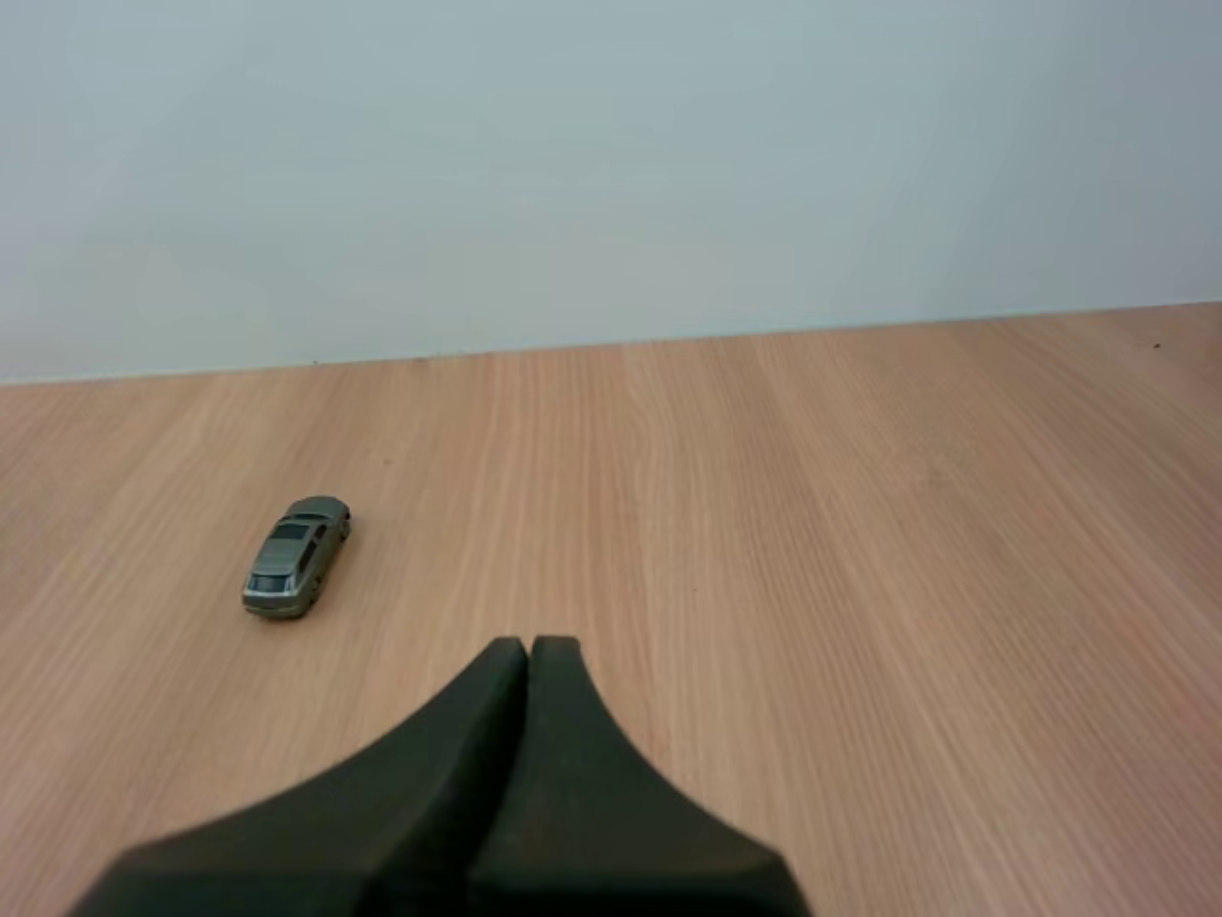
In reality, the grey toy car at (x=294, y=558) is 1 inch wide.
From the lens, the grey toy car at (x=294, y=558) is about 12 inches away.
